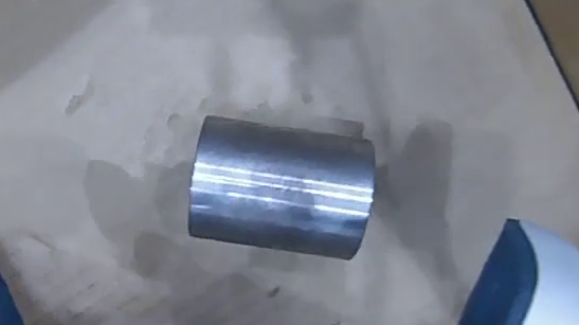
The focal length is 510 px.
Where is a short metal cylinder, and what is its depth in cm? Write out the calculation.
Pixel: (281, 188)
Edges: (192, 173), (374, 199)
Apparent span = √((374 - 192)² + (199 - 173)²) = 184 px
Actual span ≈ 4.7 cm
Depth = focal length · actual span / apparent span = 510 · 4.7 / 184 = 13.0 cm
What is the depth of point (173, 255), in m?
0.185
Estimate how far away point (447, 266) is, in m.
0.184
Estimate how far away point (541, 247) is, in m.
0.089
